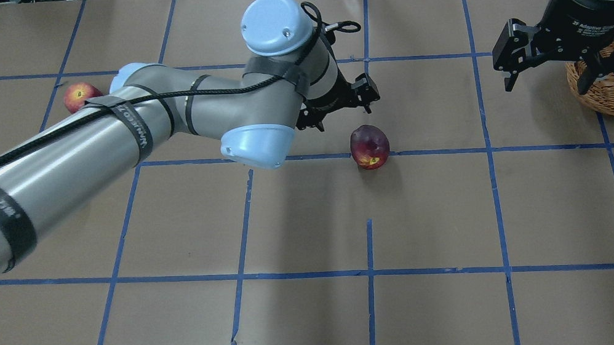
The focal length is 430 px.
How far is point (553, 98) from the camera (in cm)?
91.2
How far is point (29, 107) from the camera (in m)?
0.985
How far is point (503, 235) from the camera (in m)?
0.800
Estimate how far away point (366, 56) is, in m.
0.987
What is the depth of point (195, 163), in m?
0.900
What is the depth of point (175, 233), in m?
0.835
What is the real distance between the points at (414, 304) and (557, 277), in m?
0.260
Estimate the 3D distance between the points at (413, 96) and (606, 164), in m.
0.407
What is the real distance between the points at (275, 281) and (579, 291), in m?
0.543
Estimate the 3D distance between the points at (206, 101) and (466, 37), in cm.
69.3
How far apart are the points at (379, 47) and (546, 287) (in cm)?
60.9
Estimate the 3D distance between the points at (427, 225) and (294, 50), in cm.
45.5
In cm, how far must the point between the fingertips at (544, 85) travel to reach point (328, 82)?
28.5
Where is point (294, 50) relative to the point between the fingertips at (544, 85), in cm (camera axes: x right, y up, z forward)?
-31.4, 3.0, -6.0
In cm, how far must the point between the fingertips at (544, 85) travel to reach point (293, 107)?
32.2
